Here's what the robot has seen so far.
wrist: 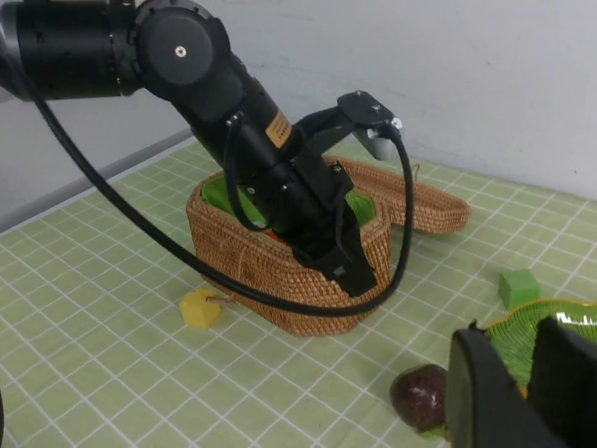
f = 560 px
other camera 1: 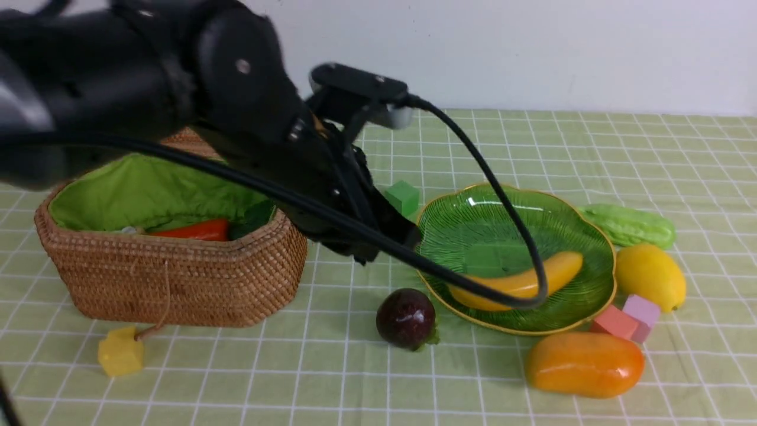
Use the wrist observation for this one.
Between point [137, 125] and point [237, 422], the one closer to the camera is point [237, 422].
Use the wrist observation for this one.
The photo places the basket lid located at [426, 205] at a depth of 78.7 centimetres.
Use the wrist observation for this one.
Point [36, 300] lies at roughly 79.6 centimetres from the camera.
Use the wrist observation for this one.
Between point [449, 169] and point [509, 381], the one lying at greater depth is point [449, 169].
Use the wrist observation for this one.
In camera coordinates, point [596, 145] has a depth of 82.8 centimetres.
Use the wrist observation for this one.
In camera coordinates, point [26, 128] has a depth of 124.5 centimetres.
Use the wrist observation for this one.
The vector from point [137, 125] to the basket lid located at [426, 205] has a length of 75.2 centimetres.
